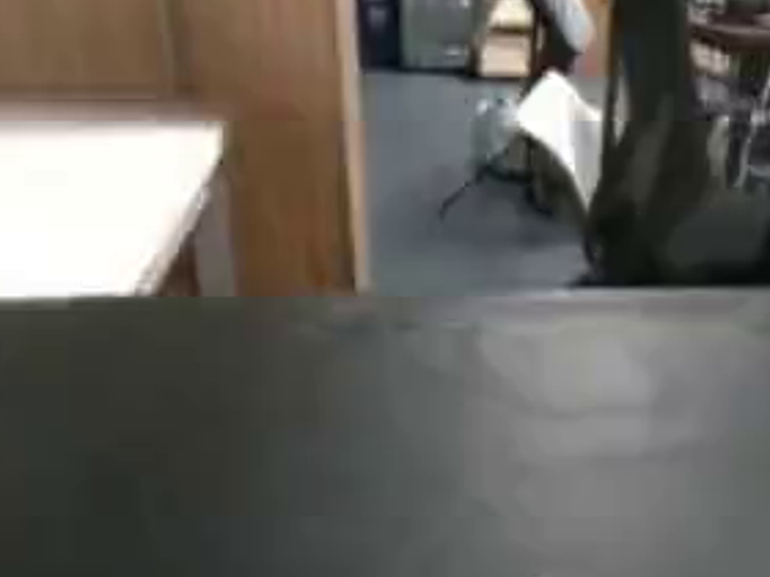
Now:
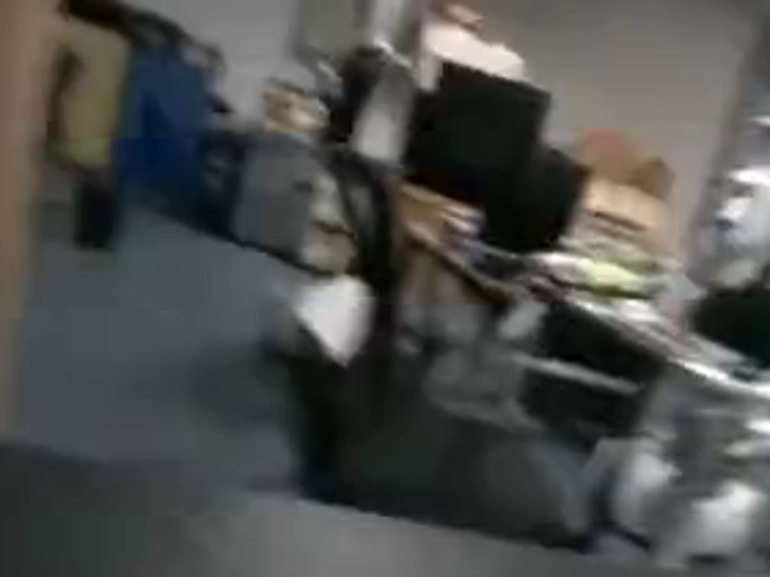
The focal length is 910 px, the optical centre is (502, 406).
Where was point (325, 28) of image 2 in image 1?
out of view
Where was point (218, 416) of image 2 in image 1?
[466, 247]
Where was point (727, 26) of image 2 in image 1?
out of view
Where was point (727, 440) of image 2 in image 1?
out of view
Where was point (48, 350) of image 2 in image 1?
hidden
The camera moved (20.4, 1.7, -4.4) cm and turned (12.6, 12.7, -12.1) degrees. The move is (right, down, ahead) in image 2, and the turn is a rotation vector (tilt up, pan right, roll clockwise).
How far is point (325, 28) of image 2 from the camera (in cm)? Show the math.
Match in image 1: out of view, so can't triangulate
Estimated depth ≈ 626.8 cm
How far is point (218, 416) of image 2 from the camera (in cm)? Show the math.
Match in image 1: (466, 247)
Lens distortion: small
Without the rotation = (466, 247) rotated by (-12.6, -12.7, 12.1) degrees = (276, 421)
Disparity in x = 276 − 218 = 58 px
Pixels from centre = 276 − 502 = -226 px
Depth = (focal length × move right − pixels from centre × move ahead) / disparity = (910 × 20.4 − (-226) × (-4.4)) / 58 = (18564 − 994.4) / 58 = 17569.6 / 58 = 302.9 cm
